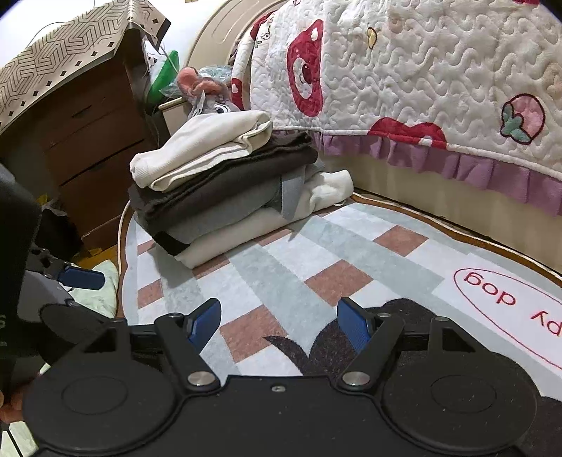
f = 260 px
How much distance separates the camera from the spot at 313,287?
about 34.6 centimetres
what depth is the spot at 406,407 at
about 4.3 centimetres
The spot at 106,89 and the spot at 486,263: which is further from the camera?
the spot at 106,89
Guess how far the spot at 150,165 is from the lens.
about 38.8 centimetres
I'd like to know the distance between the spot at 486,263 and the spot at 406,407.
about 35.0 centimetres
